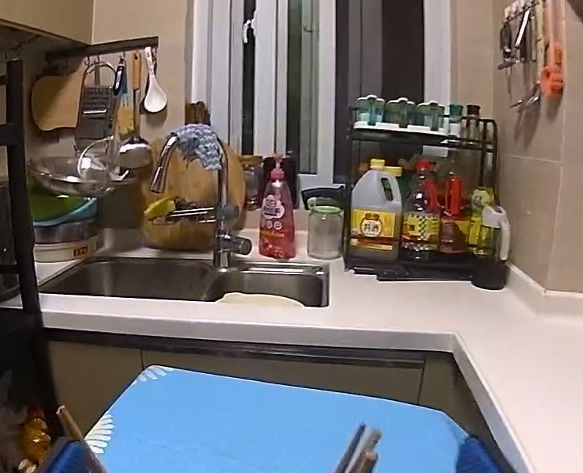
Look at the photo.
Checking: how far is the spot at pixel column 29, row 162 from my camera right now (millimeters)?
About 1207 millimeters.

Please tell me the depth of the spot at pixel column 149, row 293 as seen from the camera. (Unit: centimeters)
About 132.3 centimeters.

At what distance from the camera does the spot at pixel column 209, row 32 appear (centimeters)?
About 142.6 centimeters.

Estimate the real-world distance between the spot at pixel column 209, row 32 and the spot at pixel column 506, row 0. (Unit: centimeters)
About 88.1 centimeters.

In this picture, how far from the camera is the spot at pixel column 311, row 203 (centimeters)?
About 142.3 centimeters.

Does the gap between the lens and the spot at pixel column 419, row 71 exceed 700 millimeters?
Yes.

